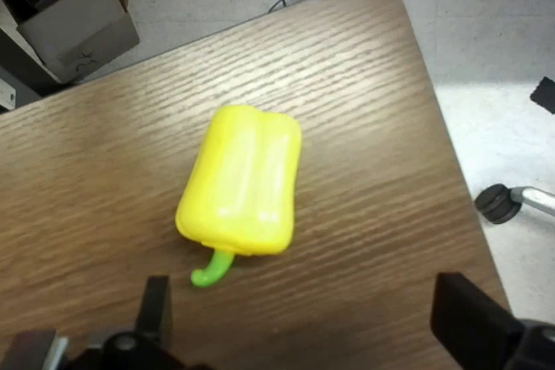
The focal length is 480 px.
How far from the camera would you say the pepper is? 0.194m
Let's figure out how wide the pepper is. 0.046m
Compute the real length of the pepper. 0.069m
